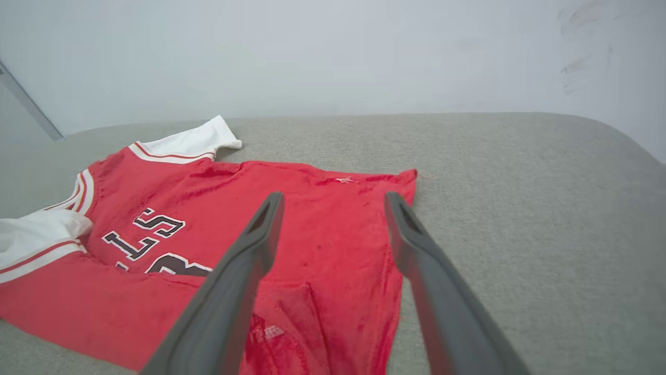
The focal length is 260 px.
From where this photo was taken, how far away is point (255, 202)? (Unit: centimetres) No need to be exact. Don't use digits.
Twenty-eight centimetres

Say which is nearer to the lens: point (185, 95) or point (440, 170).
Point (440, 170)

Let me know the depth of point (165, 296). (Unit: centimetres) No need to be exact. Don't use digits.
Twenty centimetres

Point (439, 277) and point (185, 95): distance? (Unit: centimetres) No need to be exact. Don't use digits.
Seventy-seven centimetres

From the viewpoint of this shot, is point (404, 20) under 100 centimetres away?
Yes

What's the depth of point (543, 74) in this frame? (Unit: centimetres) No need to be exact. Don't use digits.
Forty-eight centimetres

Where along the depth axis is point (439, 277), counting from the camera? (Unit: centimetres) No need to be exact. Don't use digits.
Seven centimetres

